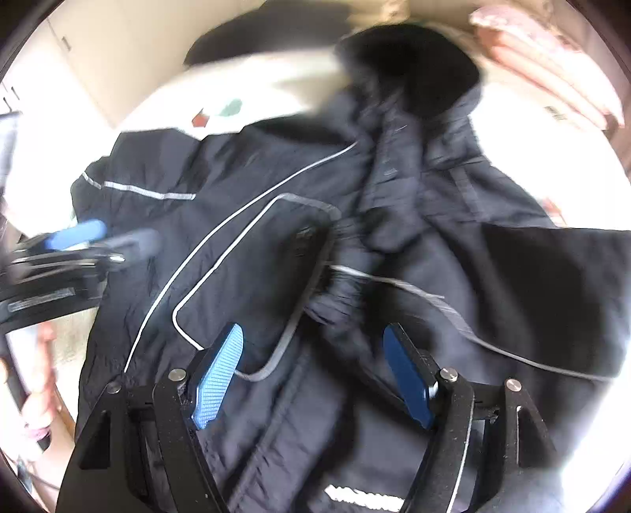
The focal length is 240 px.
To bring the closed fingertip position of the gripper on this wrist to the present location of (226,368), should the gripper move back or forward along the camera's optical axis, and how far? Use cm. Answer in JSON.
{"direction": "back", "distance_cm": 4.5}

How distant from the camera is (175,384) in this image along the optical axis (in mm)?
65

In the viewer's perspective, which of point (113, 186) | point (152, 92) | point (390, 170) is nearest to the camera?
point (390, 170)

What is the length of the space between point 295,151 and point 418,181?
0.122 metres

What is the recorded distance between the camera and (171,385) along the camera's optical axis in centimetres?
6.5

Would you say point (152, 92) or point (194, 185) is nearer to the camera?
point (194, 185)

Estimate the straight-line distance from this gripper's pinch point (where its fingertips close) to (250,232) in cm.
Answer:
11.8

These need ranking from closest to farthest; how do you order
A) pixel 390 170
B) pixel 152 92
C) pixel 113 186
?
pixel 390 170
pixel 113 186
pixel 152 92

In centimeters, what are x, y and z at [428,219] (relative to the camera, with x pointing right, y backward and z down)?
(9.4, -18.4, -3.6)

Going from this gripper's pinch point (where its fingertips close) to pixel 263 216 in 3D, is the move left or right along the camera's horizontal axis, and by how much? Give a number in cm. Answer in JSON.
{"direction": "left", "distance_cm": 4.8}

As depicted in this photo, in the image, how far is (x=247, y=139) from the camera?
0.771ft

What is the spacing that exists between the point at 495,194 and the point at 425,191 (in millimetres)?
74

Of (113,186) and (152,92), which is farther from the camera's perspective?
(152,92)

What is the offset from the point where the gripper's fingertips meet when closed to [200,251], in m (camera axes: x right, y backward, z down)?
(-0.109, -0.080, -0.048)

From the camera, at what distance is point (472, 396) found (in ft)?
0.175

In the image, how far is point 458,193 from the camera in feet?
0.607

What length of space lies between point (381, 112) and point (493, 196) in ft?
0.482

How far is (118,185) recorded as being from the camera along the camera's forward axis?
0.872ft

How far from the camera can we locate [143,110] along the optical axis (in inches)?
14.67

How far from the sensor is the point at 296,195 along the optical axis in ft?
0.698

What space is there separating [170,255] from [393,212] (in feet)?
0.688

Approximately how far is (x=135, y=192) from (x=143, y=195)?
1.00 inches

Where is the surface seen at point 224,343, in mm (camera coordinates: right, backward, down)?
(-37, -89, 32)

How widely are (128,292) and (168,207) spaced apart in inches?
4.04

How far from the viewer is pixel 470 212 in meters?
0.179

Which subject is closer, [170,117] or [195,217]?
[195,217]

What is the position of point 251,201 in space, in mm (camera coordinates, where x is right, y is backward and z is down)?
(-60, -218, -58)
